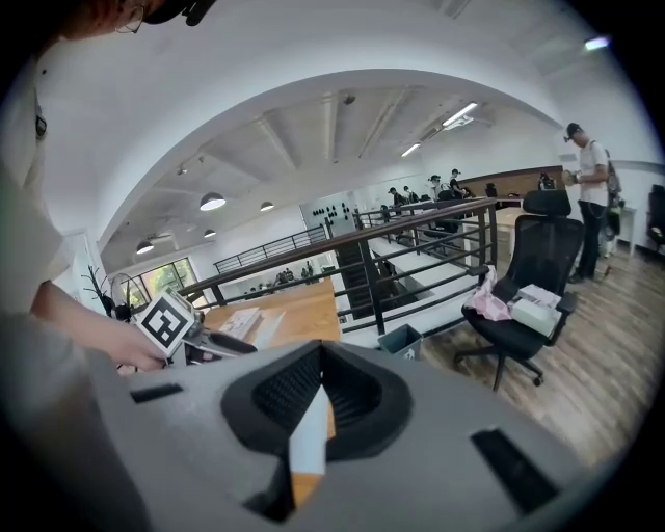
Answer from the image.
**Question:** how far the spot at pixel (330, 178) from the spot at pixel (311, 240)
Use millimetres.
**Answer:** I get 2805 mm.

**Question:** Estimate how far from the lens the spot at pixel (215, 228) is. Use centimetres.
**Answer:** 596.0 cm or so.

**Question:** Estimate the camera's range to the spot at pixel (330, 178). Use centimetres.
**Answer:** Maybe 591.5 cm.

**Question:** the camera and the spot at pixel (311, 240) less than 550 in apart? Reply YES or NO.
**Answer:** YES

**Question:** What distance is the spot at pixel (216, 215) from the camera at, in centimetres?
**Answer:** 581.2 cm.

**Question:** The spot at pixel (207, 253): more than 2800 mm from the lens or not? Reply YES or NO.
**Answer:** YES

